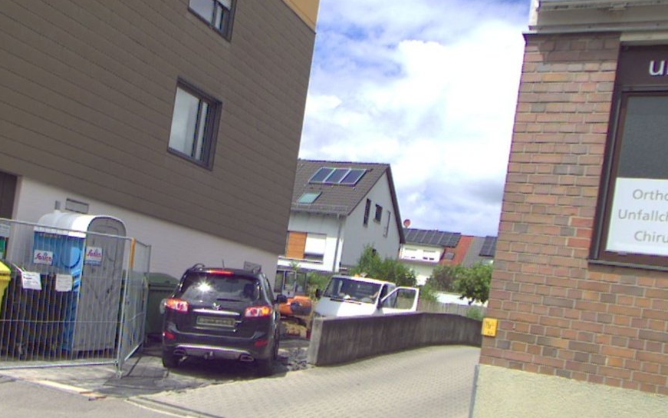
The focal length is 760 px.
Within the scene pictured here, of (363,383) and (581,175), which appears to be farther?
(363,383)

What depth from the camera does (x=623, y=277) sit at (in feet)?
21.8

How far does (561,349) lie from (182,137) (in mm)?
12459

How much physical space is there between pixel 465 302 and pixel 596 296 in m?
40.1

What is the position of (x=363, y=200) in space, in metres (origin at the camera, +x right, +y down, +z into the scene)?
(1.68, -0.46, 49.88)

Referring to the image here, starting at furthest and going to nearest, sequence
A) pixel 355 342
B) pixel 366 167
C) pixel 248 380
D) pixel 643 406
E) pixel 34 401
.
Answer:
pixel 366 167
pixel 355 342
pixel 248 380
pixel 34 401
pixel 643 406

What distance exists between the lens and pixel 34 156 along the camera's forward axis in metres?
12.6

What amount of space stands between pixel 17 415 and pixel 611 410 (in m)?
5.53

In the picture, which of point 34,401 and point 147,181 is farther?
point 147,181

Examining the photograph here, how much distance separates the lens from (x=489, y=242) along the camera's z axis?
82.2m

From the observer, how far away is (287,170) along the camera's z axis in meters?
22.0

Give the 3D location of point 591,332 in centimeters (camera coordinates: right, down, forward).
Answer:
(210, 100, 665)

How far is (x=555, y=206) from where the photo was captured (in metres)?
6.91

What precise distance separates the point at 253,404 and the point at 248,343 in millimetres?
2229

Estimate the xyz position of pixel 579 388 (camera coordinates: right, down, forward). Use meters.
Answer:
(2.01, 1.45, 6.60)

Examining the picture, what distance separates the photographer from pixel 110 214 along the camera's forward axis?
48.6ft

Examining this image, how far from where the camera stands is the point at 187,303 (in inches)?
449

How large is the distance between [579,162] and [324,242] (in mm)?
41179

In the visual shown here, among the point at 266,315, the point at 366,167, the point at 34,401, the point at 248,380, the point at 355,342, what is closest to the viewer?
the point at 34,401

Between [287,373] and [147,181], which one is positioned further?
[147,181]

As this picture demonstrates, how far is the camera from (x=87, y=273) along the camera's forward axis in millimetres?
12177

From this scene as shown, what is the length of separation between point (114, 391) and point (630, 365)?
6.08 metres

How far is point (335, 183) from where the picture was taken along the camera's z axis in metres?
51.1
